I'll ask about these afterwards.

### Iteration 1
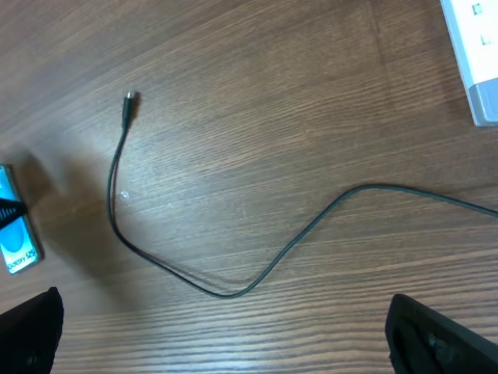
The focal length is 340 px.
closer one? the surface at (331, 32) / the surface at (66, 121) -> the surface at (331, 32)
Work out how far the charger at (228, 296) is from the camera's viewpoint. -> 34.4 cm

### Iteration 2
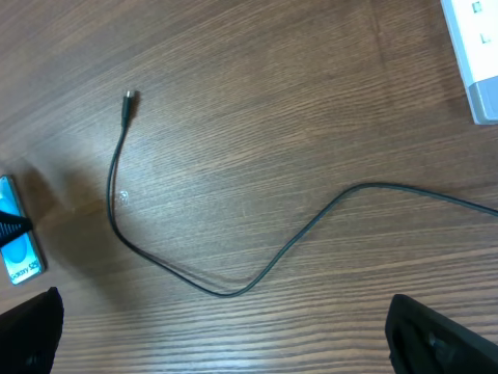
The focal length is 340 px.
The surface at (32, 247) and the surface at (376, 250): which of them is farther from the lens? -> the surface at (32, 247)
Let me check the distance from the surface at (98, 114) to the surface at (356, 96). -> 28.7 cm

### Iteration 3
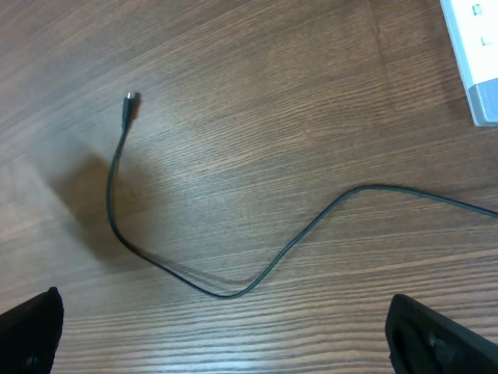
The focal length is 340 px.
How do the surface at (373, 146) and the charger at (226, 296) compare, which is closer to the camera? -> the surface at (373, 146)
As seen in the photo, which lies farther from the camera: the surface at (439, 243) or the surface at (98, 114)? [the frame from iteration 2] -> the surface at (98, 114)
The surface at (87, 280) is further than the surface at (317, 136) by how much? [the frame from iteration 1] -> 9.8 cm
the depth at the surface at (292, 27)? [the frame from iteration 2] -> 31.0 cm
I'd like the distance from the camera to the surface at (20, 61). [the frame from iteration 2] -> 42.5 cm
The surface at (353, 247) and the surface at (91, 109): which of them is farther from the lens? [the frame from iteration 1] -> the surface at (91, 109)
